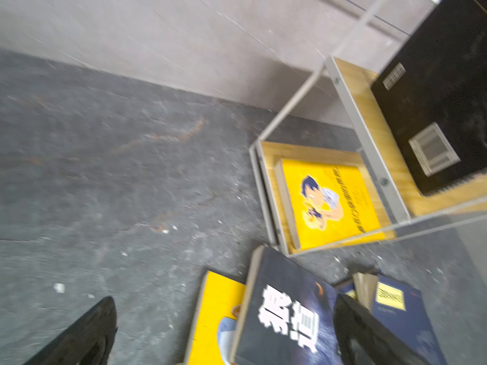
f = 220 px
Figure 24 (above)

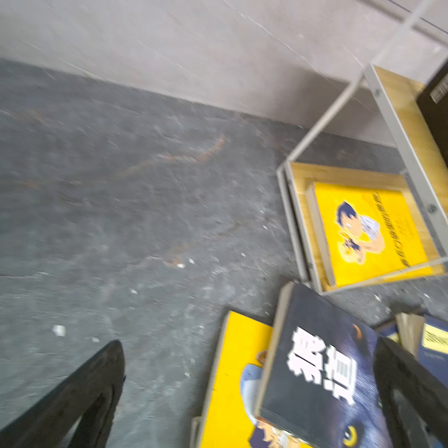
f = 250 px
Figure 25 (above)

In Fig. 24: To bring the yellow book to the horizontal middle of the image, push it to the left.
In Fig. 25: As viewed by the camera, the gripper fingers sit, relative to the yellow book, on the left.
